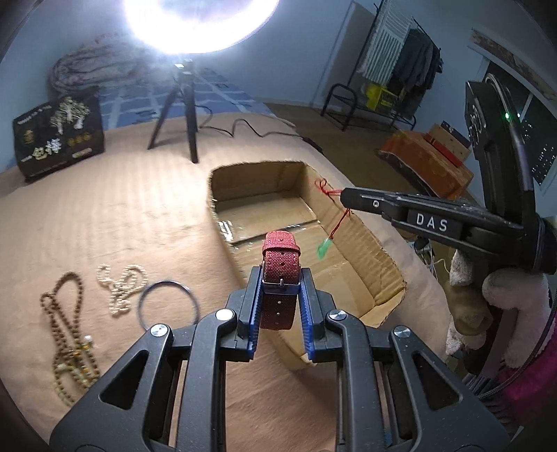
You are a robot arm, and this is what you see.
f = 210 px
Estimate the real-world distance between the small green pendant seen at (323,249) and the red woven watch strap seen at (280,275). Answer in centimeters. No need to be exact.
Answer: Around 20cm.
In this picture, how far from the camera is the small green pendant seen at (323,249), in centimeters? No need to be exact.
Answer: That's 29cm.
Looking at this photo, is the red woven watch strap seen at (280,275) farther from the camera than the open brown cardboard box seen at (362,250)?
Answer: No.
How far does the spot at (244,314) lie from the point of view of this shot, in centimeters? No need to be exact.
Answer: 8cm.
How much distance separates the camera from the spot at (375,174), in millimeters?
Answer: Roughly 1314mm from the viewpoint.
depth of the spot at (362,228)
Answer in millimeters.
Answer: That's 278mm.
